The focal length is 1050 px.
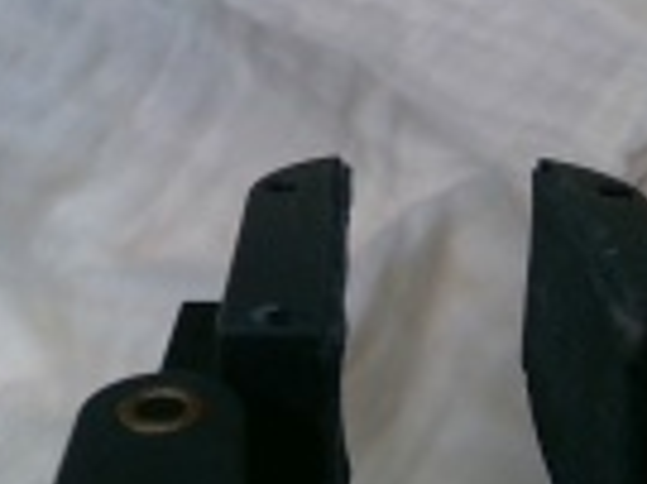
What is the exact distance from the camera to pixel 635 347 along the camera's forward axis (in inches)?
2.85

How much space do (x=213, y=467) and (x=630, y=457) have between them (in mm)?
30

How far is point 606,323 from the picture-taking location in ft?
0.25

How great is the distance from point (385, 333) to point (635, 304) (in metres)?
0.08

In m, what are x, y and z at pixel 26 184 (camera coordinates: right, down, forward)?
(-0.047, -0.009, 0.165)

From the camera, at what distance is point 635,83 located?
0.584 ft

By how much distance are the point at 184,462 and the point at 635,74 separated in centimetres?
13.7

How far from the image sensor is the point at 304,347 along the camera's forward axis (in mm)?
73

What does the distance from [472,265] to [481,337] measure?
1.2 cm

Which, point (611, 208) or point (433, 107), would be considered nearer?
point (611, 208)

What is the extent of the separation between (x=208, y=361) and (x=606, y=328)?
0.100 feet

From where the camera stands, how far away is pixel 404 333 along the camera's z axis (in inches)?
6.19

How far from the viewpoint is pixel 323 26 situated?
19.1 centimetres

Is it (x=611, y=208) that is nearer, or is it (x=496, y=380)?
(x=611, y=208)

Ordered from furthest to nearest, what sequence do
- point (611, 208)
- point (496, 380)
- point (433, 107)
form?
point (433, 107) → point (496, 380) → point (611, 208)

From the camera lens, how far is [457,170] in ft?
0.56

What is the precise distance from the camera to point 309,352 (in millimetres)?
73

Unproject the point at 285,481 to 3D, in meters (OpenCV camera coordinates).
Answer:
(-0.003, 0.017, 0.075)

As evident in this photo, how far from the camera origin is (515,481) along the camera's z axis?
0.483ft

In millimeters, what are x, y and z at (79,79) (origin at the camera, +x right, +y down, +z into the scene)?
(-39, -26, 164)

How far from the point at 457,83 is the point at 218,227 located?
5.1cm

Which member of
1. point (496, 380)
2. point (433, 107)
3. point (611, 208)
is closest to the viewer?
point (611, 208)
